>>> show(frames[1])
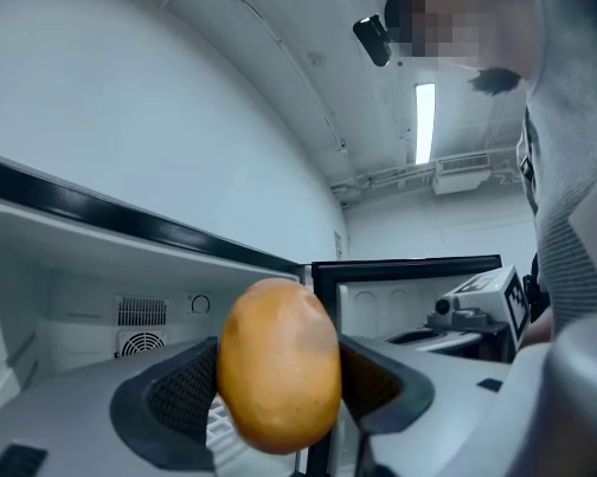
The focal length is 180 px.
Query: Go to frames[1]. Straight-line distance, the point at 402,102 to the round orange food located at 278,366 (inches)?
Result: 110.1 inches
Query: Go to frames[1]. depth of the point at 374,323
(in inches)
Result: 10.9 inches
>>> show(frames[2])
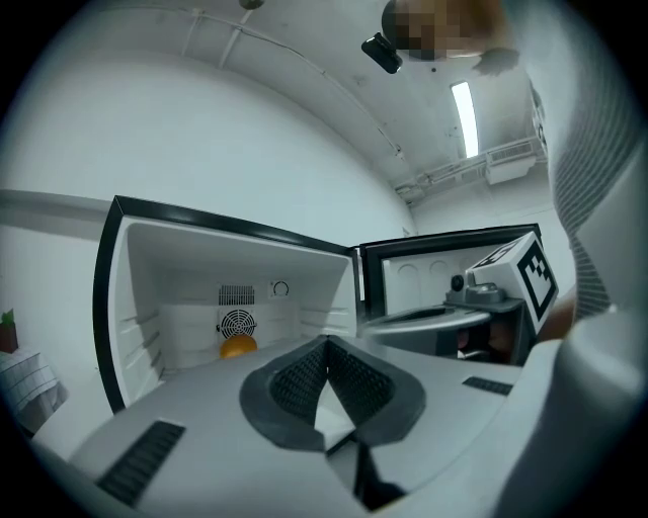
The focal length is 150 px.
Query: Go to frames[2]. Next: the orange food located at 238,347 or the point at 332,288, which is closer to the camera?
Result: The orange food located at 238,347
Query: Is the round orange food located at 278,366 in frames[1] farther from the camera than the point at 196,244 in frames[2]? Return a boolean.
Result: False
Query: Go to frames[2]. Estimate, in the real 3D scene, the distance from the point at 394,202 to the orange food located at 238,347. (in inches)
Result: 114.2 inches
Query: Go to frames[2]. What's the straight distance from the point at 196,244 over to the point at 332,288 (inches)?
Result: 10.9 inches
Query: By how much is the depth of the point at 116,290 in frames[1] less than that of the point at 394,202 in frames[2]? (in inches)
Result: 90.8 inches
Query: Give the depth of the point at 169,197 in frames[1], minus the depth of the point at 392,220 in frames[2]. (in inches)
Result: -59.7 inches
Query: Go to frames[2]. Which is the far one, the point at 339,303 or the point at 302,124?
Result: The point at 302,124
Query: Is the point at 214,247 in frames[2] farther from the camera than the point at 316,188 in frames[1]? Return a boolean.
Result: False
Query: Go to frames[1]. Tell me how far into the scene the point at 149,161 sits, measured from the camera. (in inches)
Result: 24.6 inches
